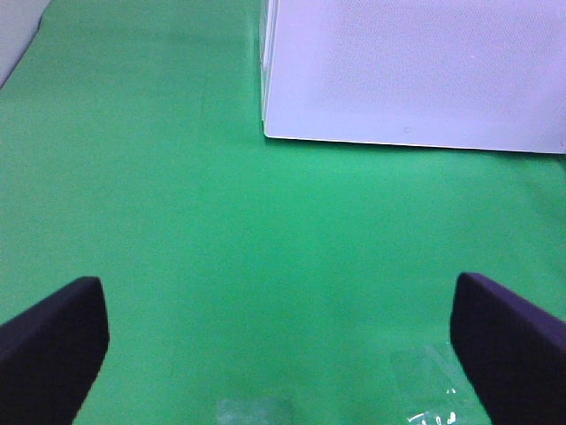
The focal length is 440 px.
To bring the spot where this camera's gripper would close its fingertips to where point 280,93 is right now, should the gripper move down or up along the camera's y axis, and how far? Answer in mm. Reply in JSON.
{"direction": "up", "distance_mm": 142}

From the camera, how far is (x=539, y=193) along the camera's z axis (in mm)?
511

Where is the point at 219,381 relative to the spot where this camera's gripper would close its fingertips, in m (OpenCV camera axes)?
(-0.048, 0.114, 0.221)

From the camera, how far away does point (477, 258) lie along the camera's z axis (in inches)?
17.36

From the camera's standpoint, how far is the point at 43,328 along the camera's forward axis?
0.090m

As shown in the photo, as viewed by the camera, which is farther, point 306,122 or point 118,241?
point 306,122

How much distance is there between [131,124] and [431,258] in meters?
0.381

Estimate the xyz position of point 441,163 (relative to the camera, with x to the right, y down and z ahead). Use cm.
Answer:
(19.5, -3.6, 53.3)

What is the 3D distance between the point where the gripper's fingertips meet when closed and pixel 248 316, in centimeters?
27.1

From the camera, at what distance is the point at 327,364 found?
0.356m

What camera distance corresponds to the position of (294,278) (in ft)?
1.340

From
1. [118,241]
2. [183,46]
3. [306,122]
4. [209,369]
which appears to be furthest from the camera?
[183,46]

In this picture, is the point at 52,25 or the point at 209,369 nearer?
the point at 209,369

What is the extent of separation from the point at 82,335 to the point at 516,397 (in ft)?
0.326

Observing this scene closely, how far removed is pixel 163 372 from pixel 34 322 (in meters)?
0.280

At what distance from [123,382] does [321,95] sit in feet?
1.115

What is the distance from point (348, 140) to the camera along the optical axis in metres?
0.536

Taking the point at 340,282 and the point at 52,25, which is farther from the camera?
the point at 52,25

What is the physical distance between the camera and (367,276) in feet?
1.366

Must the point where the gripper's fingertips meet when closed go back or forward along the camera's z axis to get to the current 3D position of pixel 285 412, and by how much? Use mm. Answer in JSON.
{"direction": "forward", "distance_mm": 209}

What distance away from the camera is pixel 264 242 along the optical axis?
0.434m

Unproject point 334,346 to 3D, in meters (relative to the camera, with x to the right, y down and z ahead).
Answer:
(0.045, 0.128, 0.367)

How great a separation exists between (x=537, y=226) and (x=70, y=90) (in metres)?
0.587

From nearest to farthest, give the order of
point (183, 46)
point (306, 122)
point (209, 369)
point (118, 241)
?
point (209, 369)
point (118, 241)
point (306, 122)
point (183, 46)

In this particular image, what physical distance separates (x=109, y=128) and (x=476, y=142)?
0.449 m

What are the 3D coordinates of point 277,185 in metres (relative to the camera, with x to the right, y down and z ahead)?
(-0.005, -0.009, 0.487)

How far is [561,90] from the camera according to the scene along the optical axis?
492 millimetres
